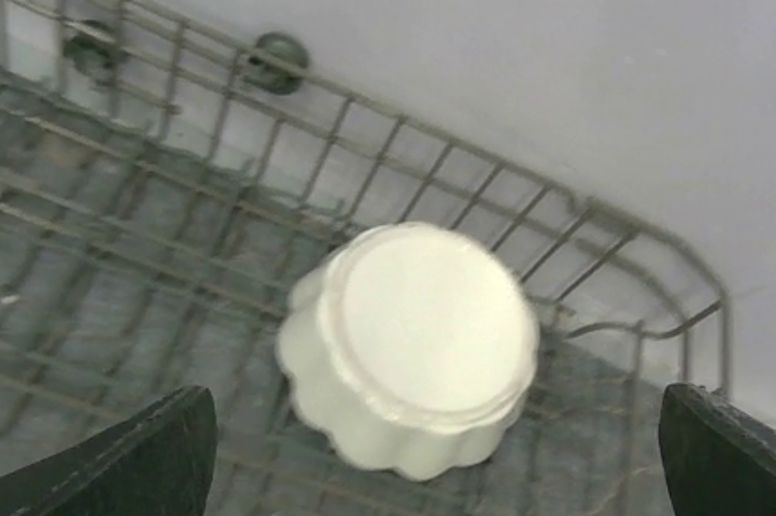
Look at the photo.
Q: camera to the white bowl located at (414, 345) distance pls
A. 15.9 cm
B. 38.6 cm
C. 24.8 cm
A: B.
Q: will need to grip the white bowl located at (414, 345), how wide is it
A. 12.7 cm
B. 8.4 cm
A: A.
